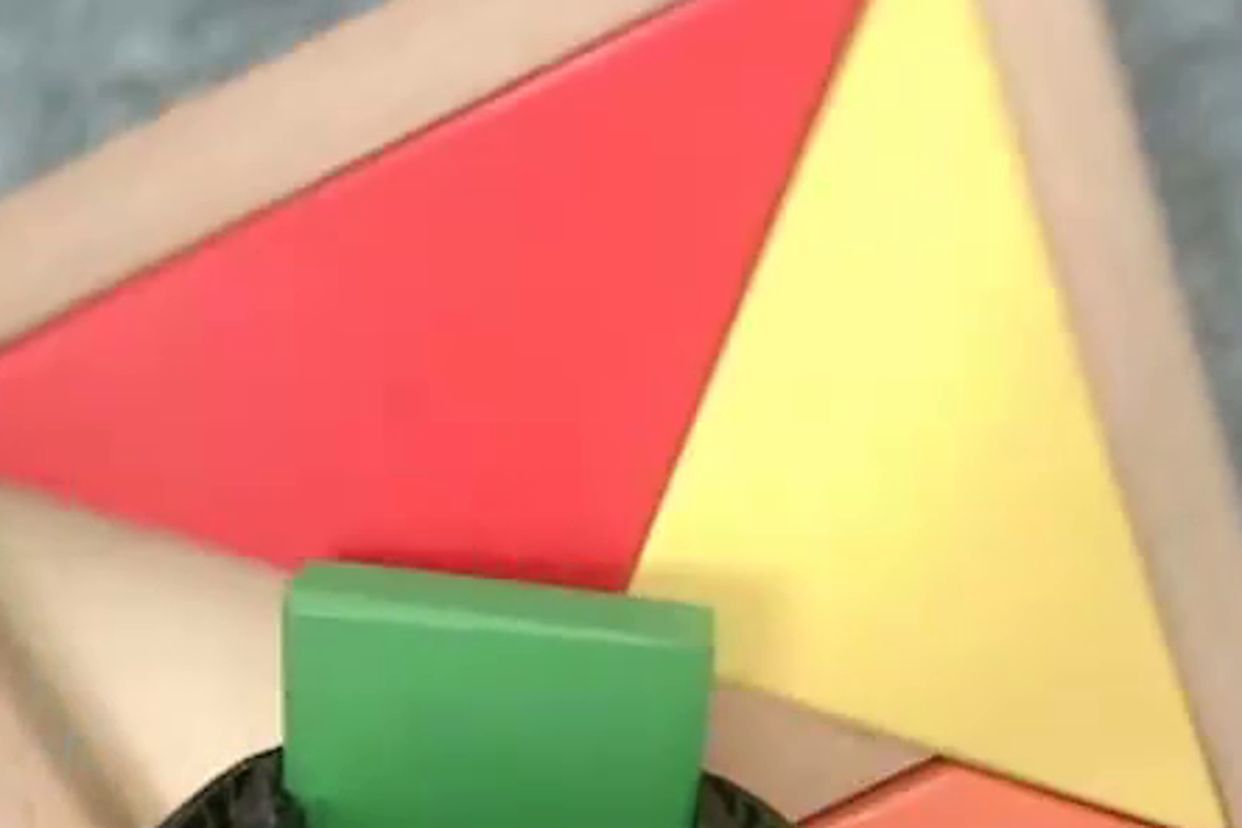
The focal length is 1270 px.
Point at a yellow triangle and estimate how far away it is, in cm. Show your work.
Location: (893, 516)
Endpoints: (663, 504), (1083, 376)
Span in the image = sqrt((1083 - 663)^2 + (504 - 376)^2) = 439 px
Real span ≈ 4.0 cm
Depth = focal length * real span / span in the image = 1270 * 4.0 / 439 = 11.6 cm
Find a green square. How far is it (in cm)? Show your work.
Location: (496, 739)
Endpoints: (286, 747), (691, 800)
Span in the image = sqrt((691 - 286)^2 + (800 - 747)^2) = 408 px
Real span ≈ 3.5 cm
Depth = focal length * real span / span in the image = 1270 * 3.5 / 408 = 10.9 cm
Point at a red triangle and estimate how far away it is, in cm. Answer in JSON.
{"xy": [440, 362], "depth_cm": 11.1}
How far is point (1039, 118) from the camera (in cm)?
11.2
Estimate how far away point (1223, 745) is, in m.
0.13
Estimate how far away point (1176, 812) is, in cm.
12.9
